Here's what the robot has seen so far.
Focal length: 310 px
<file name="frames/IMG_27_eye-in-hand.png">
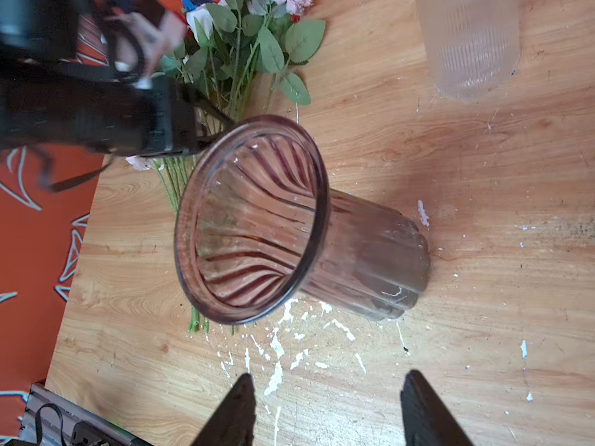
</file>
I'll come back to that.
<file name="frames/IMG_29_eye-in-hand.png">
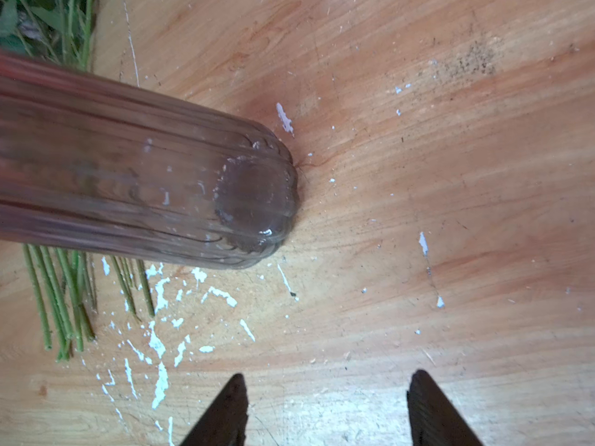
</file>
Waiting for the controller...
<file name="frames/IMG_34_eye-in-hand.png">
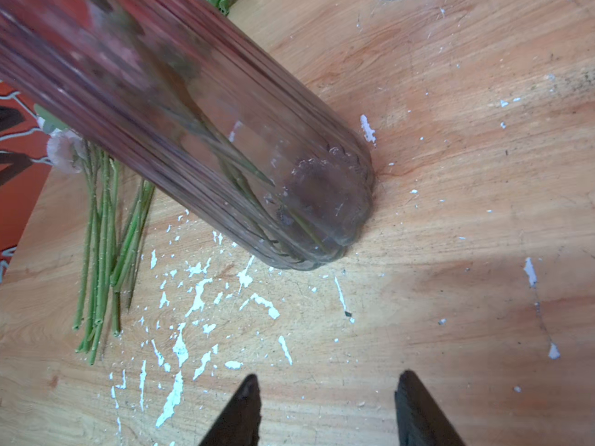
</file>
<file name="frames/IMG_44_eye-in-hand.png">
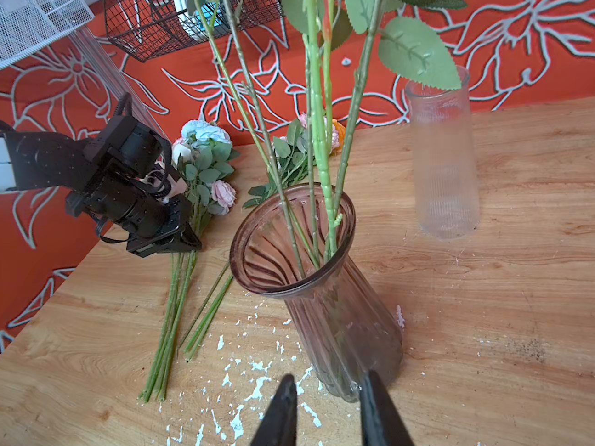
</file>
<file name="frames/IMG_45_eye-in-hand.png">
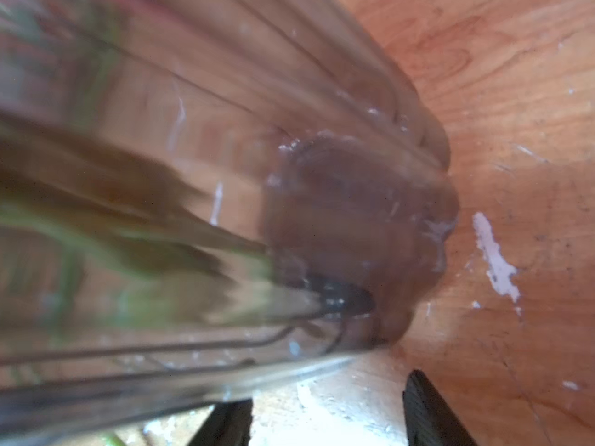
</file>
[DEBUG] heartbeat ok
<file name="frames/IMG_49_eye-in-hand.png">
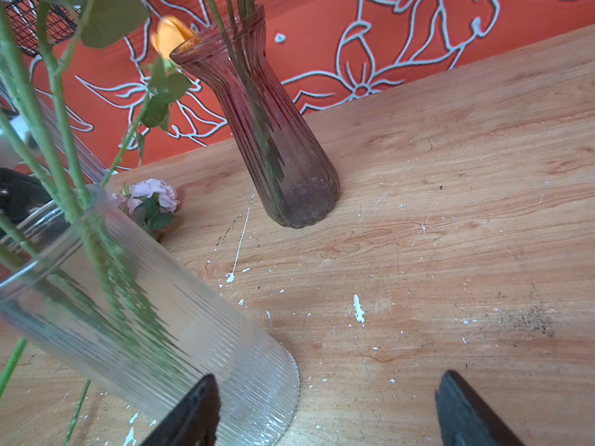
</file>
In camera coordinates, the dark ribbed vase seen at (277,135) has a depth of 333 mm.
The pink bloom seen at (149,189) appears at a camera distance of 543 mm.
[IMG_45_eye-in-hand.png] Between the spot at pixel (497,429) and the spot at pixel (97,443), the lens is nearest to the spot at pixel (497,429).
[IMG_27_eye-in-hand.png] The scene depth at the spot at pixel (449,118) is 316 mm.
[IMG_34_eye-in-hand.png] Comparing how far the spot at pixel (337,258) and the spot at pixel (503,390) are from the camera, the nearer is the spot at pixel (503,390).
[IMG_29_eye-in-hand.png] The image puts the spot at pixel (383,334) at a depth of 192 mm.
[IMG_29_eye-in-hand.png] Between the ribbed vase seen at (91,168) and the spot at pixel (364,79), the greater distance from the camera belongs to the spot at pixel (364,79).
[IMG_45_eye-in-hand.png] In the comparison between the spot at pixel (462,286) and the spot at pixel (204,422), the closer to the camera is the spot at pixel (204,422).
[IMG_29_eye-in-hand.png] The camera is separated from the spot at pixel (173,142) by 155 mm.
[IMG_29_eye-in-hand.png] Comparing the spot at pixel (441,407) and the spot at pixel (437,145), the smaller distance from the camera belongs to the spot at pixel (441,407).
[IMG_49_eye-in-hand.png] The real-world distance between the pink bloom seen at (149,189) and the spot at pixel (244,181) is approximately 156 mm.
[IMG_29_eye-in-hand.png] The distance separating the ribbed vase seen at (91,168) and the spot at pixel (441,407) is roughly 143 mm.
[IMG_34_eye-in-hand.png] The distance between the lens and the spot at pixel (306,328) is 204 mm.
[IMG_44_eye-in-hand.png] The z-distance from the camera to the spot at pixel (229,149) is 741 mm.
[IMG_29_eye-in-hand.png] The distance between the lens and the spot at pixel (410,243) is 186 mm.
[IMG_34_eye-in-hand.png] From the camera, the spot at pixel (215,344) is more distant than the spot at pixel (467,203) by 82 mm.
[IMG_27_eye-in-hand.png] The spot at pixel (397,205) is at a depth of 330 mm.
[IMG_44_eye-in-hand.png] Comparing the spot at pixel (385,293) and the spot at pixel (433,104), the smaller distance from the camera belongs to the spot at pixel (433,104).
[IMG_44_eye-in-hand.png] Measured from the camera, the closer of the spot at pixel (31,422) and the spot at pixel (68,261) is the spot at pixel (31,422).
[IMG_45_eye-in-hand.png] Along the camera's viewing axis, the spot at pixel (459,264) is 103 mm out.
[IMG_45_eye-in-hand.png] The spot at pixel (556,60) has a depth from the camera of 92 mm.
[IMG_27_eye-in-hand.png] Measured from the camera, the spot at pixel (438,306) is 285 mm away.
